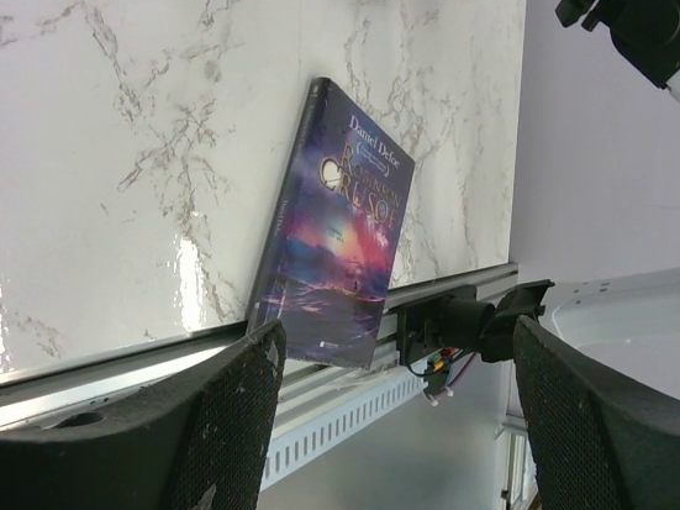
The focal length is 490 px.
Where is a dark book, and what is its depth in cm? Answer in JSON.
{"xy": [325, 273], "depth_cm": 38.9}
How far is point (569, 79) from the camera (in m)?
0.78
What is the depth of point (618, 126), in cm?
75.6
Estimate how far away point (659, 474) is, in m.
0.06
